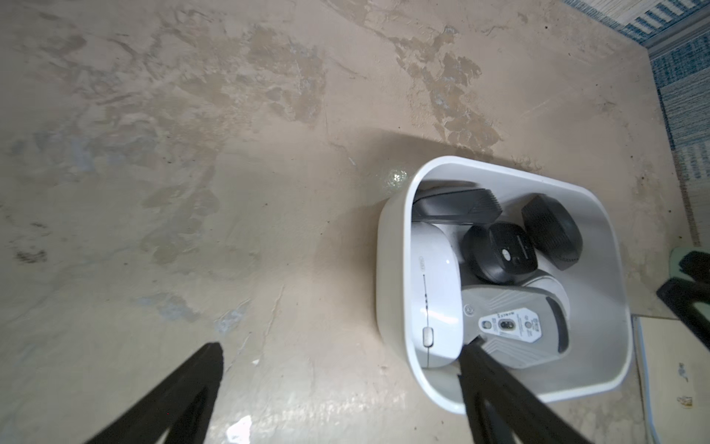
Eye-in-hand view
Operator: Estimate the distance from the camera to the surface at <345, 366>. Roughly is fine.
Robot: Around 0.19m.
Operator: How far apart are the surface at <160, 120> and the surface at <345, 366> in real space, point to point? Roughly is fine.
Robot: Roughly 0.22m.
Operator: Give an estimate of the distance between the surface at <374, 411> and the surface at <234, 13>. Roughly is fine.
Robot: Close to 0.32m.
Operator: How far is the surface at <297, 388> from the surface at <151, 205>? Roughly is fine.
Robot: Just about 0.16m.
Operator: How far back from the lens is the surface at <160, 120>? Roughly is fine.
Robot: Depth: 0.17m.
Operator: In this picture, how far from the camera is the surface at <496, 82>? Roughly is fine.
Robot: Approximately 0.31m.
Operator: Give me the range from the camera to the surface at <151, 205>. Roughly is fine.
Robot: 0.17m from the camera.
